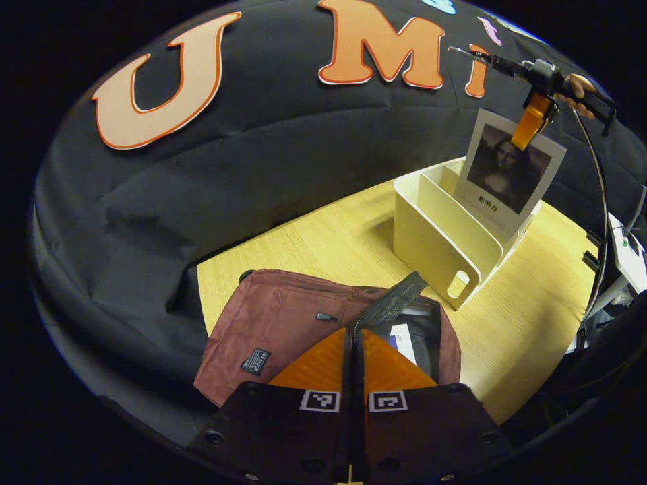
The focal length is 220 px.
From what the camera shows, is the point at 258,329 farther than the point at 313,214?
No

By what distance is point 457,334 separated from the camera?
304 millimetres

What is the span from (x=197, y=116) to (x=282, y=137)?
179 millimetres

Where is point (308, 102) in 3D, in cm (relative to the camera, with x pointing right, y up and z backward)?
(-3.7, 30.1, -32.6)

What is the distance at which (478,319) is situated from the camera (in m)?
0.311

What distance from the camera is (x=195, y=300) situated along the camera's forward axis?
1.551ft

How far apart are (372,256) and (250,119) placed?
41.6 centimetres

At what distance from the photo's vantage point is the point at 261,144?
367mm

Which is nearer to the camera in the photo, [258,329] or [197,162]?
[258,329]

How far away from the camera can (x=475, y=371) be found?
0.795 ft

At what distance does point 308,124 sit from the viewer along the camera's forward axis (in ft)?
1.217

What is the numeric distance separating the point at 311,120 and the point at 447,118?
1.543ft

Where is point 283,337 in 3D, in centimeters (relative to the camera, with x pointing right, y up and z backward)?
(-6.0, -15.1, -27.3)

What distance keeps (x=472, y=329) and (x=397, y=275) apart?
0.677 ft

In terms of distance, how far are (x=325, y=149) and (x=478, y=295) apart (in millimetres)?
490

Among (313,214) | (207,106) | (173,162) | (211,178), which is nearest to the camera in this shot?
(207,106)

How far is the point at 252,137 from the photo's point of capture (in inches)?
13.64

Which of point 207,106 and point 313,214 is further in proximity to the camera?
point 313,214

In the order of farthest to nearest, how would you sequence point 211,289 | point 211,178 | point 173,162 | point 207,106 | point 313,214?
point 313,214, point 211,289, point 211,178, point 173,162, point 207,106

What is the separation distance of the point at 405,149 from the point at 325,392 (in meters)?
0.669

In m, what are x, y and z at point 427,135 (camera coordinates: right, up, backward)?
(0.313, 0.385, -0.536)

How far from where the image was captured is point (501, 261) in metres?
0.359

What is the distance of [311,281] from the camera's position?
0.336 m
